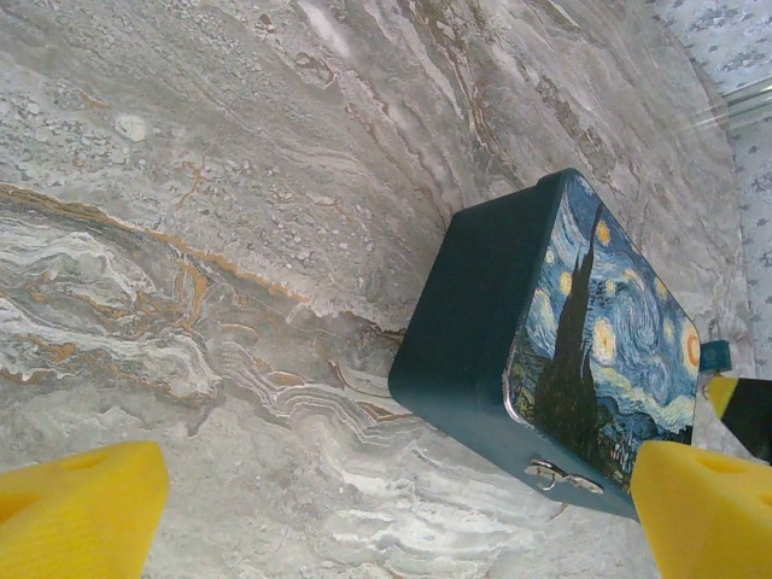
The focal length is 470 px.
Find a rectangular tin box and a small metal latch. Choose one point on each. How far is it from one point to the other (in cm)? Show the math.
Rectangular tin box: pixel (483, 314), depth ≈ 20.3 cm
Small metal latch: pixel (565, 477), depth ≈ 22.1 cm
Difference across the image ≈ 8.9 cm
Depth difference = 22.1 - 20.3 = 1.8 cm
Distance = sqrt(difference across the image^2 + depth difference^2) = sqrt(8.9^2 + 1.8^2) = 9.1 cm
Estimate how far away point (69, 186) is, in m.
0.161
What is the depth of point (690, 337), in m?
0.283
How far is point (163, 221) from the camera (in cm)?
17.8
